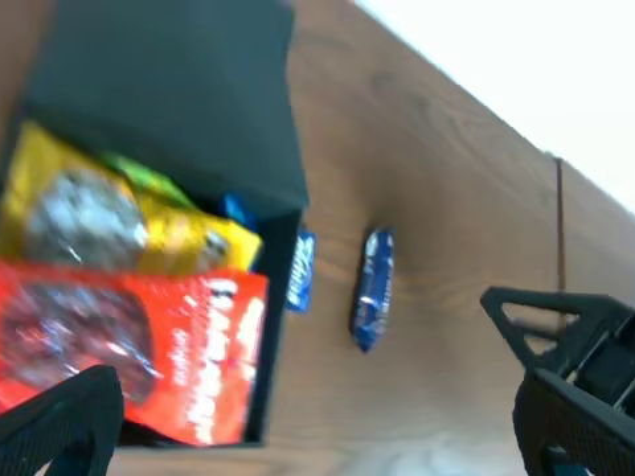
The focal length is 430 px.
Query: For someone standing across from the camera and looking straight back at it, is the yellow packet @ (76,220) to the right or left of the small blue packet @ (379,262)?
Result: Right
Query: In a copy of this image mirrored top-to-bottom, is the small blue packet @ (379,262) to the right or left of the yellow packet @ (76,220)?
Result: Right
